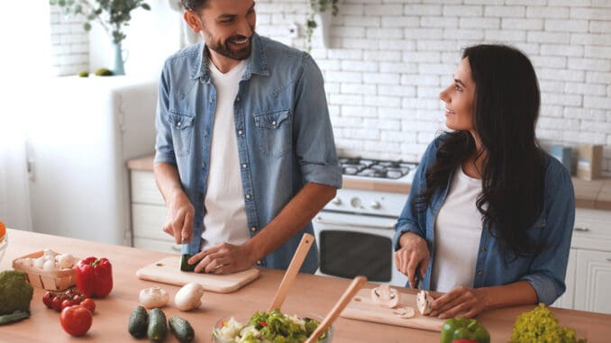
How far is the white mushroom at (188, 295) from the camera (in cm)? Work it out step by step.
Opposite edges: (174, 297), (202, 297)
True size ≈ 7.5 cm
Size in the image = 202 - 174 = 28 px
Focal length ≈ 790 px
Depth = focal length · true size / size in the image = 790 · 7.5 / 28 = 211.6 cm
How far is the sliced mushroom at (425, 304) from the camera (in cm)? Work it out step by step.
Opposite edges: (424, 290), (424, 315)
True size ≈ 6.5 cm
Size in the image = 315 - 290 = 25 px
Depth = focal length · true size / size in the image = 790 · 6.5 / 25 = 205.4 cm
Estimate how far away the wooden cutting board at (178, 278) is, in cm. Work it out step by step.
Opposite edges: (141, 268), (249, 283)
True size ≈ 31.9 cm
Size in the image = √((249 - 141)² + (283 - 268)²) = 109 px
Depth = focal length · true size / size in the image = 790 · 31.9 / 109 = 231.2 cm
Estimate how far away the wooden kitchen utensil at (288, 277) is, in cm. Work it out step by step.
Opposite edges: (310, 234), (272, 311)
True size ≈ 21.3 cm
Size in the image = √((310 - 272)² + (311 - 234)²) = 86 px
Depth = focal length · true size / size in the image = 790 · 21.3 / 86 = 195.7 cm
